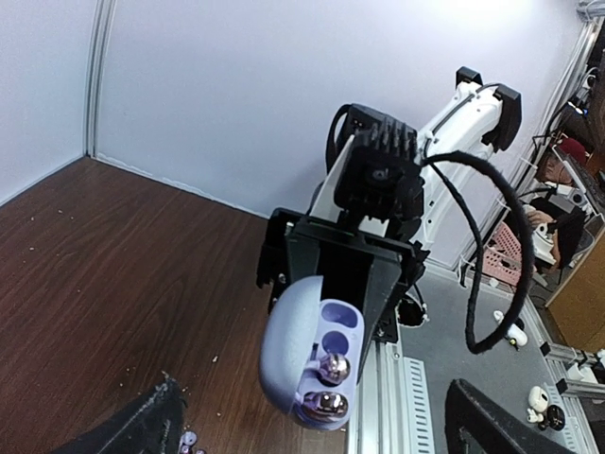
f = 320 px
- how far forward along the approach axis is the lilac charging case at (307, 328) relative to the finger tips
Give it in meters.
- 0.029 m
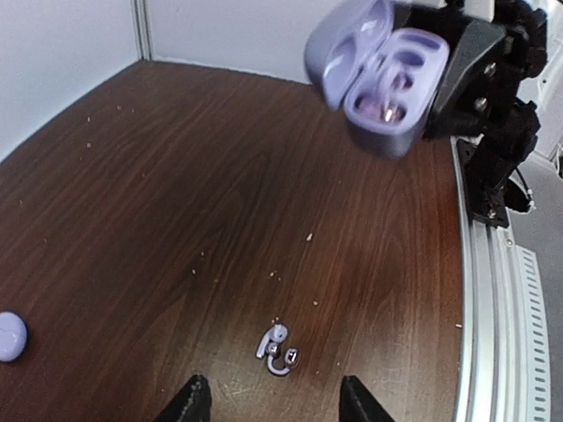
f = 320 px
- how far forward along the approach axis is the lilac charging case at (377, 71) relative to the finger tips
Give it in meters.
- 0.051 m
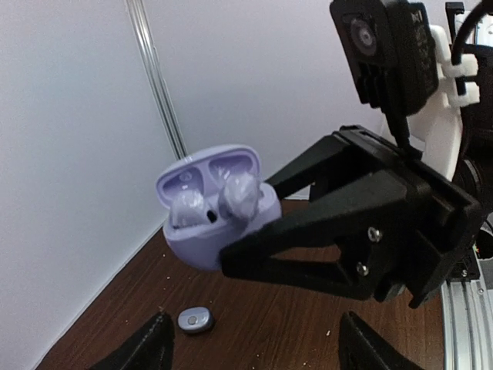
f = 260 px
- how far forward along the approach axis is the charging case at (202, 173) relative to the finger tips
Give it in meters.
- 0.037 m
